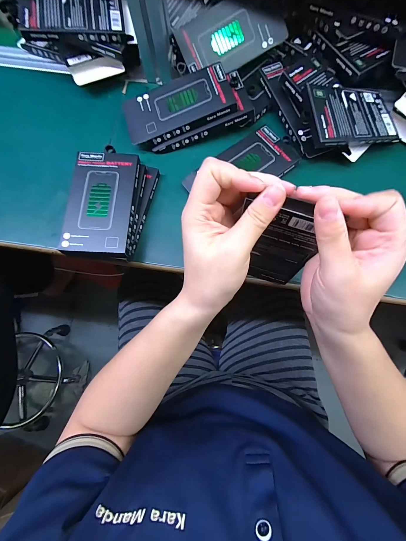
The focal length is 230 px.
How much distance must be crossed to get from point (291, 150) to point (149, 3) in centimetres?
24.9

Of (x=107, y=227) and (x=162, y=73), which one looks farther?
(x=162, y=73)

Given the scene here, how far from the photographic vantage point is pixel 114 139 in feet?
1.20

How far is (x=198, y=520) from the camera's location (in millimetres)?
178

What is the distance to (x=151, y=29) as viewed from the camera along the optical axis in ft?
1.06

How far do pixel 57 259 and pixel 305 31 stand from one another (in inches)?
36.73

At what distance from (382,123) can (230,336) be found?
0.46 metres

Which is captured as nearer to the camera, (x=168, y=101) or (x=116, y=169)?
(x=116, y=169)

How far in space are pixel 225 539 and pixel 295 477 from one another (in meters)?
0.07

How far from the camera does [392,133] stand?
1.034 feet

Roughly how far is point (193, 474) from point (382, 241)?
25.4cm

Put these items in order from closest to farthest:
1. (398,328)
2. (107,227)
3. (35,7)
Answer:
(107,227), (35,7), (398,328)

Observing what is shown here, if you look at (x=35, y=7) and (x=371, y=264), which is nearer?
(x=371, y=264)

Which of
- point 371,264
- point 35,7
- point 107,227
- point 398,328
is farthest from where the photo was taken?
point 398,328

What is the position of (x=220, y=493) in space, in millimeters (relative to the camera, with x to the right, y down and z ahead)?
(16, 191, 194)

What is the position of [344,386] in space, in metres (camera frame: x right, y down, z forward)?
(0.150, 0.122, 0.236)

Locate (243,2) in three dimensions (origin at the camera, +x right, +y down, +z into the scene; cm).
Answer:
(5.7, -37.7, 33.7)

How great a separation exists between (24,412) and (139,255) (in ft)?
2.91

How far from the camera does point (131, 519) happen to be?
0.589 feet

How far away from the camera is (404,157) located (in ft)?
1.12

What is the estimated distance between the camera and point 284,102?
338 mm

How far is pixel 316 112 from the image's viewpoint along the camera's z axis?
291 millimetres

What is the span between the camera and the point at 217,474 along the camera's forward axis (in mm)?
207
